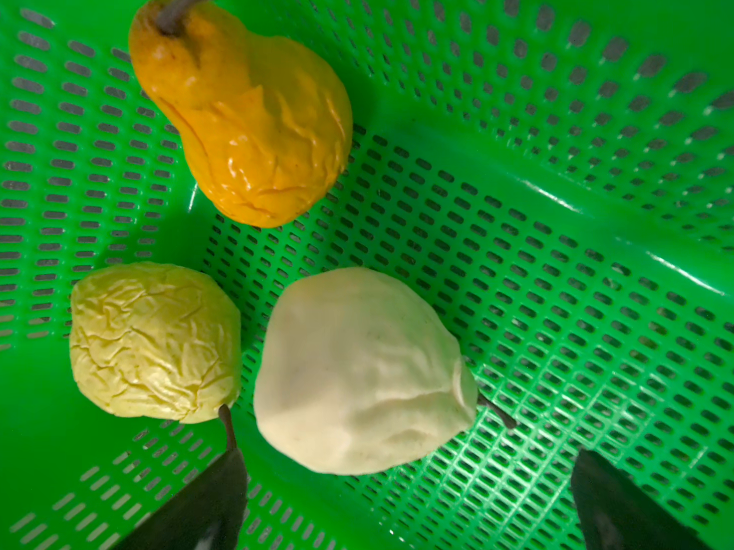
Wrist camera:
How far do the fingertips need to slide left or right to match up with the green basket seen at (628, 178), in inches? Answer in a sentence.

To be in line with the green basket seen at (628, 178), the fingertips should slide 2.6 in right.

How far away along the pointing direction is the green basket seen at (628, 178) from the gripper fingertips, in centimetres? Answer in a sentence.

The forward offset of the green basket seen at (628, 178) from the gripper's fingertips along the gripper's axis is 4.6 cm.

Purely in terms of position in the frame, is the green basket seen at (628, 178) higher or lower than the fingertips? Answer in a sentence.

The green basket seen at (628, 178) is higher in the frame.

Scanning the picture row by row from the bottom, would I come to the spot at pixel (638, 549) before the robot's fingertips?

Yes.

